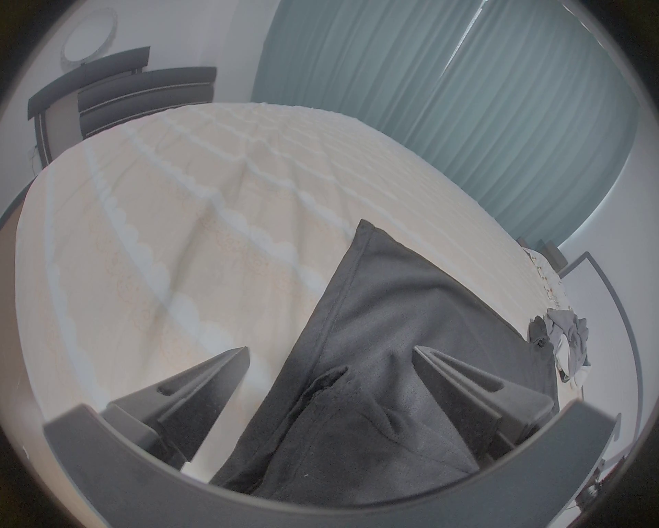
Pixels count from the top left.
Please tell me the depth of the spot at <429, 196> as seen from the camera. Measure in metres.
About 0.390 metres
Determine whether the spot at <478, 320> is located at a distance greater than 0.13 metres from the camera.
Yes
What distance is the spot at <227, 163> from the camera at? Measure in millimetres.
About 181 millimetres
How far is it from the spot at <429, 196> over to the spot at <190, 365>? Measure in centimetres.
About 50.5 centimetres
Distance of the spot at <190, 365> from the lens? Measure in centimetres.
About 7.2 centimetres
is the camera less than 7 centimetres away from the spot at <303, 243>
No
